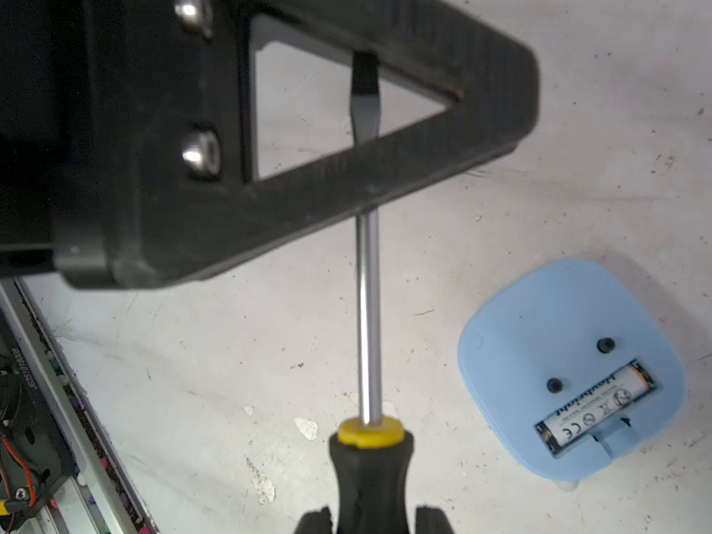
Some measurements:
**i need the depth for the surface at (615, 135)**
~25.6 centimeters

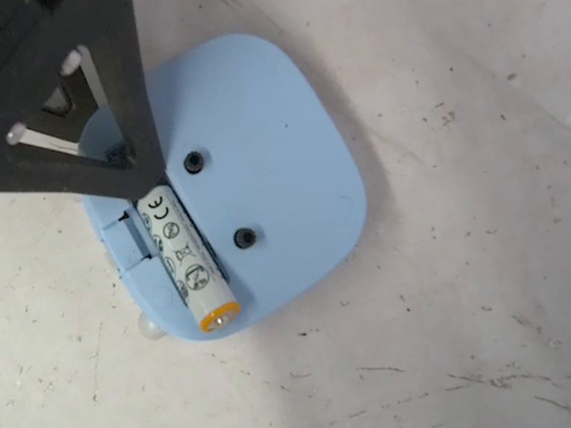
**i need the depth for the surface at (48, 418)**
~18.6 centimeters

